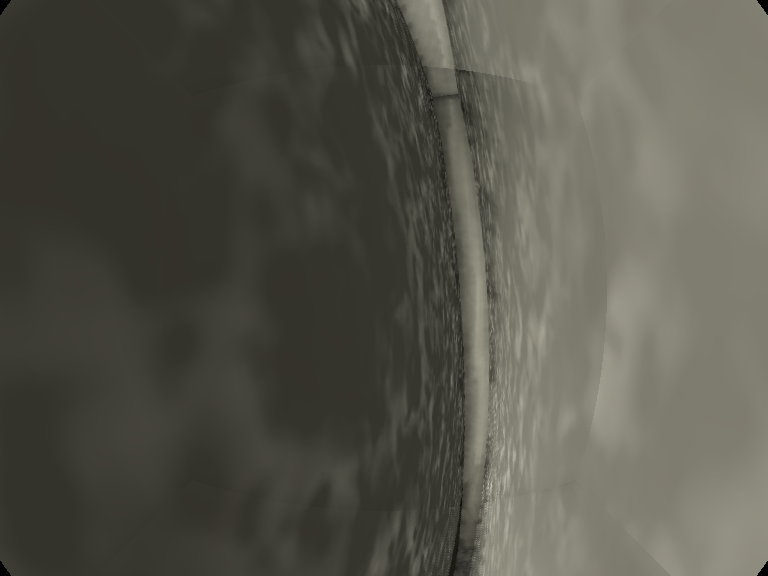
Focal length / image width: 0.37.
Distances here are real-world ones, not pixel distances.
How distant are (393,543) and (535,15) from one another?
12.27 inches

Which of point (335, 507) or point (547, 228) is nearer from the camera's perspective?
point (335, 507)

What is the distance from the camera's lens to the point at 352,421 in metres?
0.11

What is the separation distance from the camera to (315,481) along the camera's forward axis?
78mm

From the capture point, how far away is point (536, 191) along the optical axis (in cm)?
16.0

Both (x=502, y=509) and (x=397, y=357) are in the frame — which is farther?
(x=502, y=509)

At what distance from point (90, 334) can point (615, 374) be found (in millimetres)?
131

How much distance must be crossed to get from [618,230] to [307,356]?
106 mm

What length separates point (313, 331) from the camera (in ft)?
0.29

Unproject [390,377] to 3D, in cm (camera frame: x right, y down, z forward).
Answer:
(0.4, 5.3, 16.3)

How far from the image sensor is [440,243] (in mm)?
483

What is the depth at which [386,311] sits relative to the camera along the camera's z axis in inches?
6.48

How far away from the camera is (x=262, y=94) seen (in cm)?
6.5

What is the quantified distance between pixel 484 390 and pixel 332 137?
1.14m

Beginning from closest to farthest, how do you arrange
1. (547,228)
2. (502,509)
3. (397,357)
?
(547,228) < (397,357) < (502,509)

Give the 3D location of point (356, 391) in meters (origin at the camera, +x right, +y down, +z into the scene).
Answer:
(-0.012, 0.045, 0.116)

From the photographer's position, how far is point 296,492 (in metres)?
0.07

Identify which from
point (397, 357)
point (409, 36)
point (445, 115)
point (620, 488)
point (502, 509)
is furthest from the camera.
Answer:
point (445, 115)

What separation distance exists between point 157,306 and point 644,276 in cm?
11.1

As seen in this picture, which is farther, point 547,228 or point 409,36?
point 409,36

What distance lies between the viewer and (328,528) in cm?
7.8

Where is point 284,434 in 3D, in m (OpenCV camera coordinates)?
(-0.028, 0.041, 0.069)

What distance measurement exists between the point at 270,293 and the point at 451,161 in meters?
1.03
